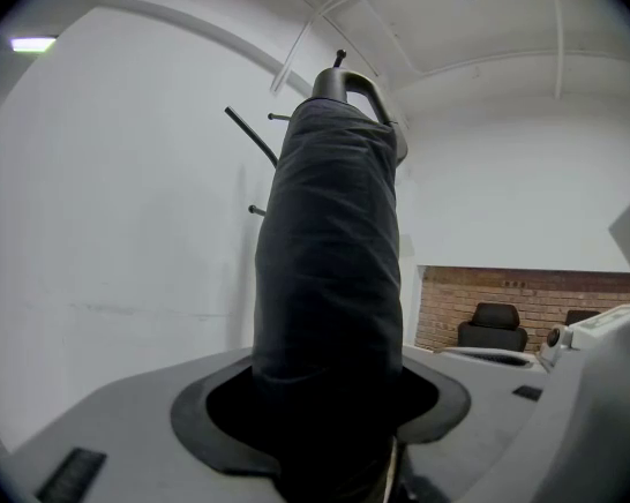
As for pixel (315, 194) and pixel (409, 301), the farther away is pixel (409, 301).
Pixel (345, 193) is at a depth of 6.2 centimeters.
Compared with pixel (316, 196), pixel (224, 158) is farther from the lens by 48.5 centimeters.
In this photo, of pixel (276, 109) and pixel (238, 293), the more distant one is pixel (276, 109).
